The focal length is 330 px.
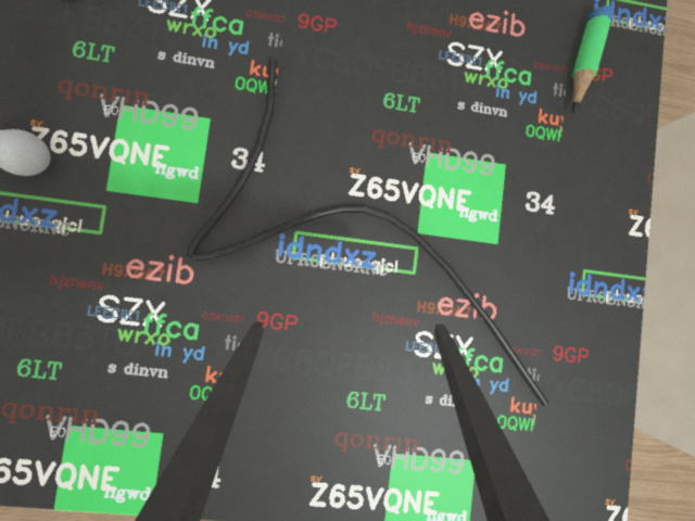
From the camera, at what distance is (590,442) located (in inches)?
10.33

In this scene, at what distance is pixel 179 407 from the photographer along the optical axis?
0.239 metres

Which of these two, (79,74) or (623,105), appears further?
(623,105)

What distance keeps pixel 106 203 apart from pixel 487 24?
32.5cm

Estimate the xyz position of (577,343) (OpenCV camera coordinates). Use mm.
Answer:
(182, 66, 265)

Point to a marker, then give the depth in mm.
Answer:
(590,52), 260 mm

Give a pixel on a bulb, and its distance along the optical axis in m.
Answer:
(23, 153), 0.214 m

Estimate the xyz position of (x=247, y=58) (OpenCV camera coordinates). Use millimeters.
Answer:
(-76, -154, 254)

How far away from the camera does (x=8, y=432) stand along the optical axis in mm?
230

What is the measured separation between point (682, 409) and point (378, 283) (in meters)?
0.584

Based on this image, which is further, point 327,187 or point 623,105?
point 623,105

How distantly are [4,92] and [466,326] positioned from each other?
37.8cm

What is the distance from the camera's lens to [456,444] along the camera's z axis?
0.833ft

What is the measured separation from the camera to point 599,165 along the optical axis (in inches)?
10.75

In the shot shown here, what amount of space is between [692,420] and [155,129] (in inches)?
30.28

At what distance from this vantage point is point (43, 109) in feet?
0.789

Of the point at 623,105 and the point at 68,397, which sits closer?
the point at 68,397

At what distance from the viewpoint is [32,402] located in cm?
23.2

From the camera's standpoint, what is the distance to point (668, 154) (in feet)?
1.895
